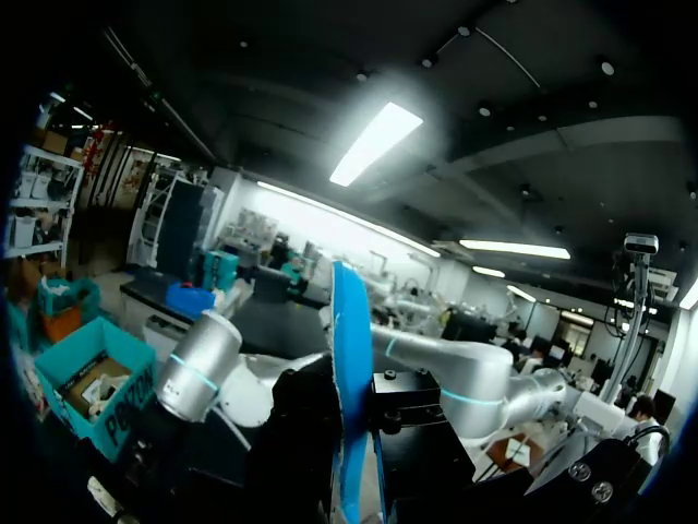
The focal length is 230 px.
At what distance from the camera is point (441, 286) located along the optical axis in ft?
21.822

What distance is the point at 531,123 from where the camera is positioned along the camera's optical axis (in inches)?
52.78

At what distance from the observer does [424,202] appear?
5.366 meters

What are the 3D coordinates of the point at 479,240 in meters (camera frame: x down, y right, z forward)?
(-0.578, 2.344, 4.057)

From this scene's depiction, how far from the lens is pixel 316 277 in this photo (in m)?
1.393

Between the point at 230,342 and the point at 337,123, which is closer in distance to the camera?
the point at 230,342

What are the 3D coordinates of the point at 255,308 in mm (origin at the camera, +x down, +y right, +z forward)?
(309, -840, 1724)

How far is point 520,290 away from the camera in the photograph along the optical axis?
20.053 ft

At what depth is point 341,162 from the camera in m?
2.702

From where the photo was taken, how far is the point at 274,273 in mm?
2145

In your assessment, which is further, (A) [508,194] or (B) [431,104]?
(A) [508,194]

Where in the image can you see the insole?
(351,361)

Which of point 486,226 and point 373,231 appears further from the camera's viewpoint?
point 373,231

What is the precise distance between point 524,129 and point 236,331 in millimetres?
2516

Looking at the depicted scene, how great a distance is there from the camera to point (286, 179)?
584.3cm

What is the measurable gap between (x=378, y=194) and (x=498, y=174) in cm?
292.0

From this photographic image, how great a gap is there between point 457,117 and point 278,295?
283.9 cm

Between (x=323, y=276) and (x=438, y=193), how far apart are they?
4084 mm
